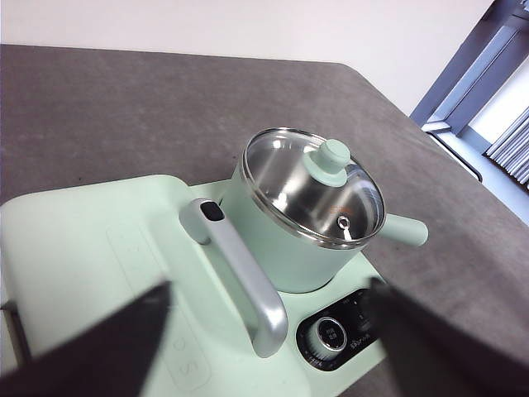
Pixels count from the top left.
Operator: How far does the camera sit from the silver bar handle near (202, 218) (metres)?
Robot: 0.316 metres
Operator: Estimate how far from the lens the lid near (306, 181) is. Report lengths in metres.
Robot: 0.357 metres
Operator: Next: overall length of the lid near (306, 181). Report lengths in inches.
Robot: 6.0 inches
